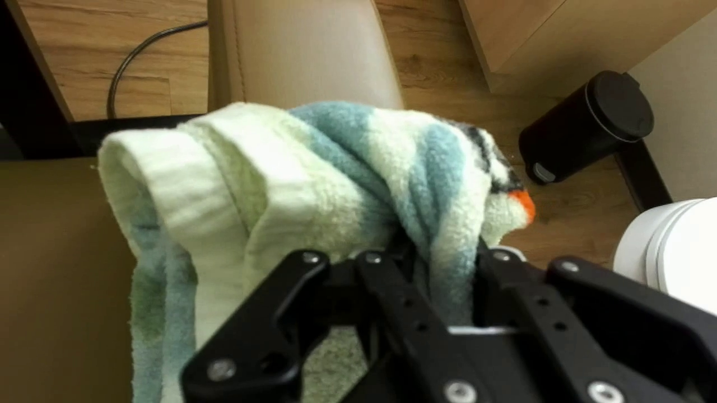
Query: Does the black bin at column 601, row 119 stay within the width that fits between gripper fingers opened to 9.7cm? Answer yes or no.
Result: No
Query: Would a person carrying the black bin at column 601, row 119 over to the towel at column 255, row 183 have to move it toward the right or the left side of the photo?
Result: Left
Query: Down or up in the picture: which way must the black bin at column 601, row 119 go to end up at the towel at column 255, row 183?
Result: Down
Query: Would carrying the towel at column 255, row 183 to the black bin at column 601, row 119 move it farther from the camera or closer to the camera?
Result: Farther
